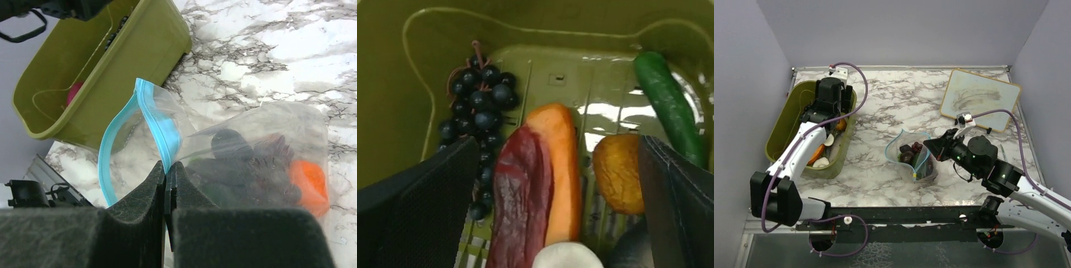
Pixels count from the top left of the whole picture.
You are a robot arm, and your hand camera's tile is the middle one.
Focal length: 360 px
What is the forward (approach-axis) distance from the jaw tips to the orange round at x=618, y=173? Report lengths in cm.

About 5.0 cm along the axis.

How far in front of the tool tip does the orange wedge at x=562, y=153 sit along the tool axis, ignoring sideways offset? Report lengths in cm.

Estimated 8.0 cm.

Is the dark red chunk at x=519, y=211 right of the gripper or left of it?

That's left.

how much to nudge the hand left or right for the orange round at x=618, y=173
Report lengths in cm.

Something like 4.2 cm right.

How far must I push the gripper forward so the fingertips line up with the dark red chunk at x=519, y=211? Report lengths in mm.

Around 44 mm to go.

